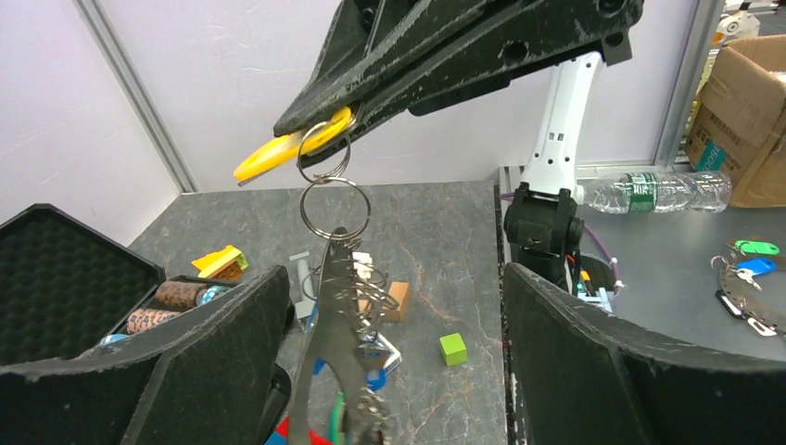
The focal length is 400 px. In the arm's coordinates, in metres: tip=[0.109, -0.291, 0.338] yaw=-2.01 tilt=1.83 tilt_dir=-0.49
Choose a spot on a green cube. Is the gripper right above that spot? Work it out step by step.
Green cube: pixel (454, 348)
Going straight down, the gripper lands: below the picture
Gap right in the picture ≈ 0.017 m
Gap up in the picture ≈ 0.184 m
Picture right, in the arm's axes = (cos(yaw), sin(yaw)) = (cos(-2.01), sin(-2.01)) = (-0.425, -0.905)
Picture up, in the arm's axes = (-sin(yaw), cos(yaw)) = (0.905, -0.425)
Move = gap right × picture right + gap up × picture up = 0.017 × (-0.425, -0.905) + 0.184 × (0.905, -0.425) = (0.159, -0.094) m
New position = tip + move = (0.109, -0.291) + (0.159, -0.094) = (0.268, -0.385) m
Length of the move = √(0.159² + (-0.094)²) = 0.185 m
Lined up (within 0.02 m)? 0.185 ≥ 0.02, so no
